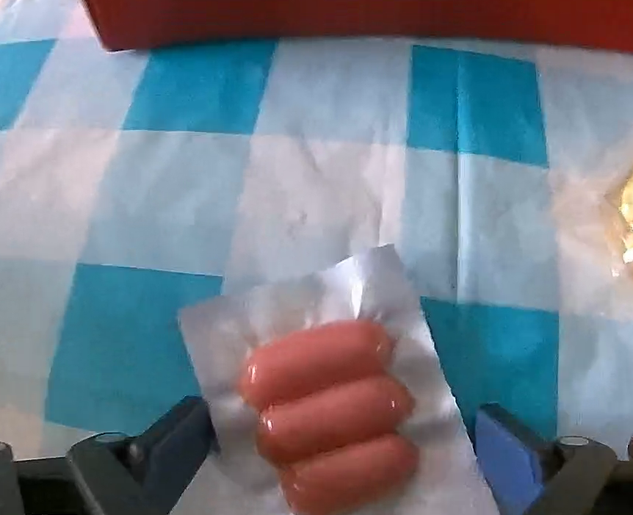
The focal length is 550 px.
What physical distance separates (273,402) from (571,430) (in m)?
0.093

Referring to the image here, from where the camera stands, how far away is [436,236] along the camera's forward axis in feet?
0.590

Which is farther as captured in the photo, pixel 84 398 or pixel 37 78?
pixel 37 78

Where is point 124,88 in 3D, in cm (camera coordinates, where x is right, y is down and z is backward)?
(-8.0, -7.1, -21.3)

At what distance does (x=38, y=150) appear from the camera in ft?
0.665

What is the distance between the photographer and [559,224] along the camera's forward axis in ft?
0.591

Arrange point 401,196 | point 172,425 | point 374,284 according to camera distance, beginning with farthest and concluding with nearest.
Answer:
point 401,196 → point 374,284 → point 172,425

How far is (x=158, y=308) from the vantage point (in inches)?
6.83

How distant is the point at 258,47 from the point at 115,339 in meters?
0.130

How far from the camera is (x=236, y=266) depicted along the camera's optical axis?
0.585ft

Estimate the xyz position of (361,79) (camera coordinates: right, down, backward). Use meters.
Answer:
(0.017, -0.070, -0.209)

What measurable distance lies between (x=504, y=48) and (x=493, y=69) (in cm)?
1.5

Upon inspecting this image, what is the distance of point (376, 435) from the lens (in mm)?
139

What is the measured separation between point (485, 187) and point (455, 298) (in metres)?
0.044

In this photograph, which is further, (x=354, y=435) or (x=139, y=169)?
(x=139, y=169)

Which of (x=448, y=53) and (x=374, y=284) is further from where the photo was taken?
(x=448, y=53)

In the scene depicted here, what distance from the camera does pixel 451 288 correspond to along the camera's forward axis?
0.172 meters

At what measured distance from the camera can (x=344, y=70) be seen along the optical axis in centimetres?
21.1

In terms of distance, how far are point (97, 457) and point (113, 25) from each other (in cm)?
18.1

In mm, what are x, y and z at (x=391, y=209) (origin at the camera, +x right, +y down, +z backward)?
(25, -16, -184)

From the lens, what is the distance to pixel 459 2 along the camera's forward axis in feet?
0.652

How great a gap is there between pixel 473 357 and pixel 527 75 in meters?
0.123

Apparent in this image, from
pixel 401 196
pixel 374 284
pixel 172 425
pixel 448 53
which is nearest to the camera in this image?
pixel 172 425
